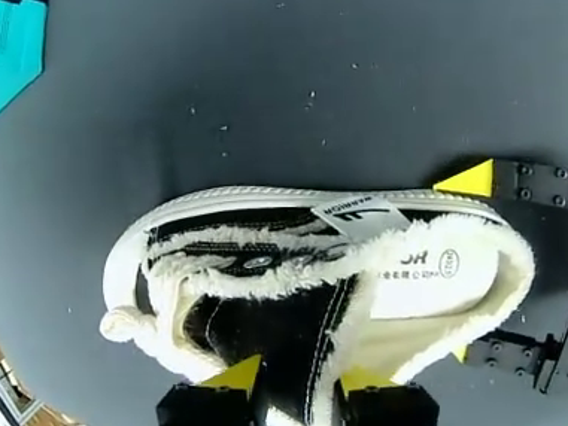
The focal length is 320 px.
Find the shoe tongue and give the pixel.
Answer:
(282, 328)

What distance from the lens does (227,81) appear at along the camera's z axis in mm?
186

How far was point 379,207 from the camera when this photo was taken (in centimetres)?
14.0

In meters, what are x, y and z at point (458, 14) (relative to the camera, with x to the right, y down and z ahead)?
(0.104, -0.128, 0.145)

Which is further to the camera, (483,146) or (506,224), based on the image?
(483,146)

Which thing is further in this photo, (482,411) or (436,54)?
(482,411)

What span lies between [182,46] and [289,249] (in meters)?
0.161

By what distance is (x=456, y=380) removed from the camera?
0.193 meters

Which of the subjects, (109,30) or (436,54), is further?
(109,30)

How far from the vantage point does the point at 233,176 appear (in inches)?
7.79

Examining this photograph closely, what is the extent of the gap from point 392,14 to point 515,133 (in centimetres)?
10.4

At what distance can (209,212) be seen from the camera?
17.2cm

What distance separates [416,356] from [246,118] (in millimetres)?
165

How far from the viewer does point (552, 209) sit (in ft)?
0.505

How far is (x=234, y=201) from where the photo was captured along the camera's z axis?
0.175m

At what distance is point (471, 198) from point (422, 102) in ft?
0.205

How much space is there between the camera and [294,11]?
0.550 ft

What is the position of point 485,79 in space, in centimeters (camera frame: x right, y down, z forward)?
(11.9, -8.5, 15.1)
